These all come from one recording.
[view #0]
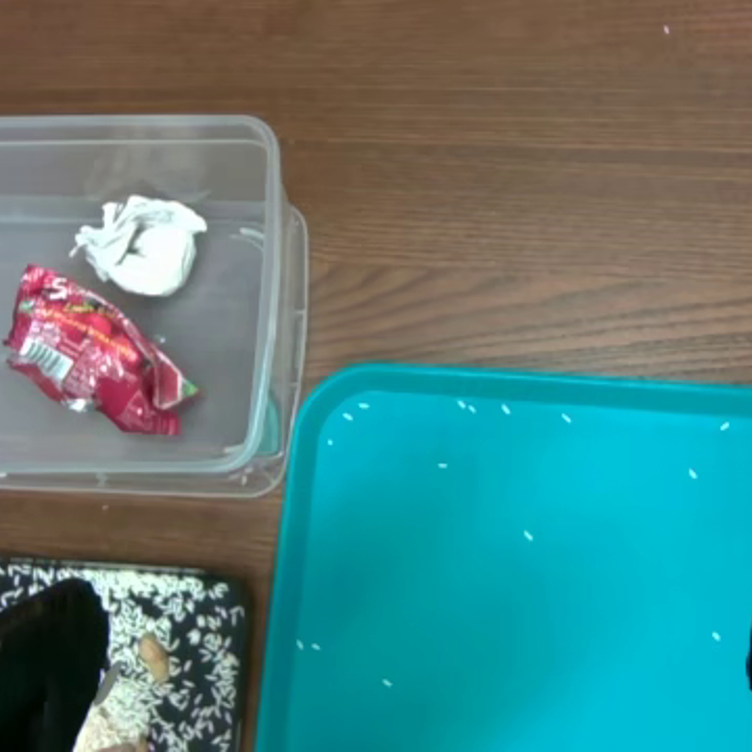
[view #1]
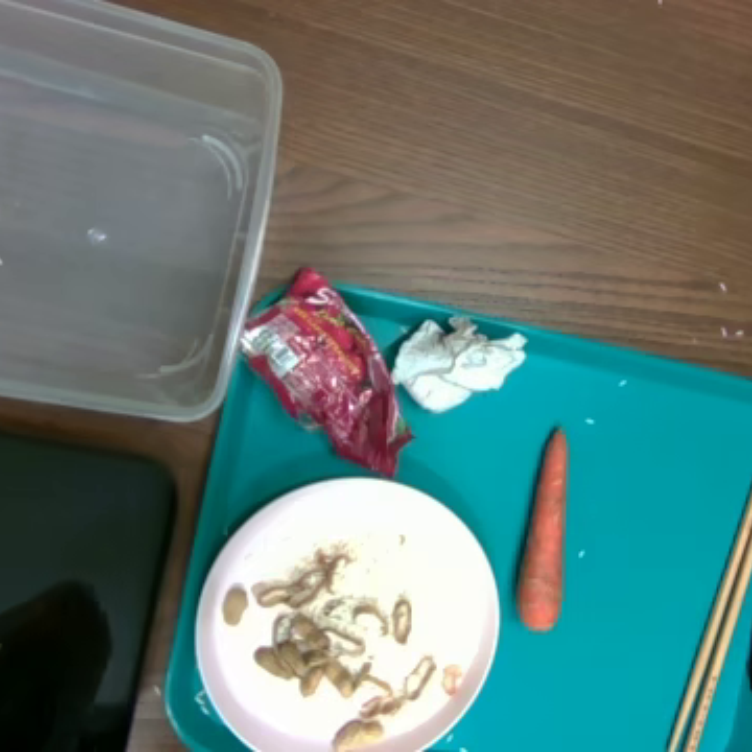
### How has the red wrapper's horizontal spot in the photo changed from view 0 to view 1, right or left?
right

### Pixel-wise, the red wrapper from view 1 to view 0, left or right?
left

